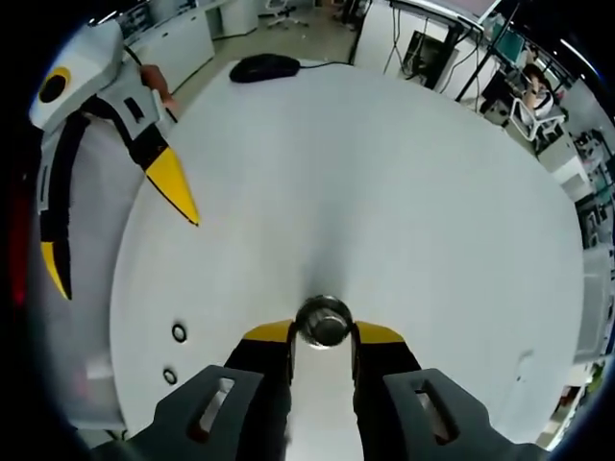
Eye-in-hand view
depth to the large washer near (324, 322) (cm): 10
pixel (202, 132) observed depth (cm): 21
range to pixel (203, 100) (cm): 23
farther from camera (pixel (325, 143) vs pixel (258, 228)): pixel (325, 143)
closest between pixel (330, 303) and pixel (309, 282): pixel (330, 303)
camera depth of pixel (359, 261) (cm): 17
